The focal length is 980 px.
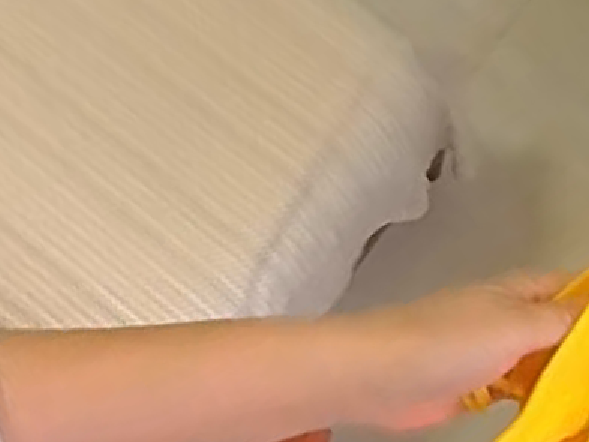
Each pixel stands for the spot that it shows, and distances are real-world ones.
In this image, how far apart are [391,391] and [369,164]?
2.188 ft

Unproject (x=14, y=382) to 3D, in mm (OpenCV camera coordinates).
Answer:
(-110, 64, 401)

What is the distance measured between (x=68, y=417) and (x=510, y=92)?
1230 mm

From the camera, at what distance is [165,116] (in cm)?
113.1

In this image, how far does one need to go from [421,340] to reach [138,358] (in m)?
0.116

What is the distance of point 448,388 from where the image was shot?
0.403 m

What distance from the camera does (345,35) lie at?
45.92 inches

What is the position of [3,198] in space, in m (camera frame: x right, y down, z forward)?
(-0.312, -0.024, 1.094)

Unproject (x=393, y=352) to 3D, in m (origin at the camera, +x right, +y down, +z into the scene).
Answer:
(0.040, 0.053, 0.395)

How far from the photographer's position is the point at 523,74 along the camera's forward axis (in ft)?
5.030

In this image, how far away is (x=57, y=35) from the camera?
3.825ft

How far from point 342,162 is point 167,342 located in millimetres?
642

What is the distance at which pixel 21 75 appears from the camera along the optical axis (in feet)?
3.771

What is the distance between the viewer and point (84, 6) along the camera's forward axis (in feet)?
3.870

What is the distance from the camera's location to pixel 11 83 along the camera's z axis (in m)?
1.145

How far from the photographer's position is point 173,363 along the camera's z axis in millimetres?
410
